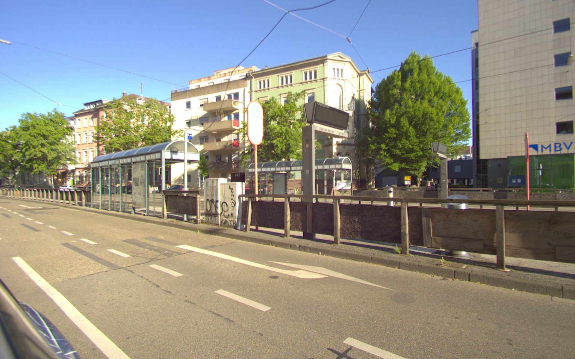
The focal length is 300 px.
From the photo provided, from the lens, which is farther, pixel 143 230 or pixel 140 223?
pixel 140 223

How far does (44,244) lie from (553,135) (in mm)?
39971

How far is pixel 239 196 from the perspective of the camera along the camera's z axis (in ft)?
28.4

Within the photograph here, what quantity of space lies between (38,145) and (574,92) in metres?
73.8

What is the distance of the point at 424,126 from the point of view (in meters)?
28.0

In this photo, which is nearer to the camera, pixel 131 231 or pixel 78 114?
pixel 131 231

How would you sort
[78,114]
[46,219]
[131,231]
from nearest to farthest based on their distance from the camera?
[131,231] < [46,219] < [78,114]

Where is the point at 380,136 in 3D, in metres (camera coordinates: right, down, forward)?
(10.39, -4.31, 31.82)

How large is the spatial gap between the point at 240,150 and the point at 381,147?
1972 centimetres

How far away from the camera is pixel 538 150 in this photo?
30.4m

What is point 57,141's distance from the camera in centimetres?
5484

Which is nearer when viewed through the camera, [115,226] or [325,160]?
[115,226]

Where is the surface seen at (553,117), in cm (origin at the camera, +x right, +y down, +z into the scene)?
(2687, -593, 2962)

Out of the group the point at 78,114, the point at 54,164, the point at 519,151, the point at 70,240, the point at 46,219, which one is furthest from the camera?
the point at 78,114

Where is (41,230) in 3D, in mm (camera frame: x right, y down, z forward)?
(-7963, 1667, 9834)

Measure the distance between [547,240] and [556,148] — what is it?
30.4 meters

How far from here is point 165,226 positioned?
10.1 metres

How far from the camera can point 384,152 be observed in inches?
1163

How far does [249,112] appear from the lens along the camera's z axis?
26.5 ft

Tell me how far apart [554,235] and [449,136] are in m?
31.8

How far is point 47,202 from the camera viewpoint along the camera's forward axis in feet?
80.1

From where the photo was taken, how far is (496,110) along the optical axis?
32.8 metres

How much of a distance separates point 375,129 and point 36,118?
5880 centimetres
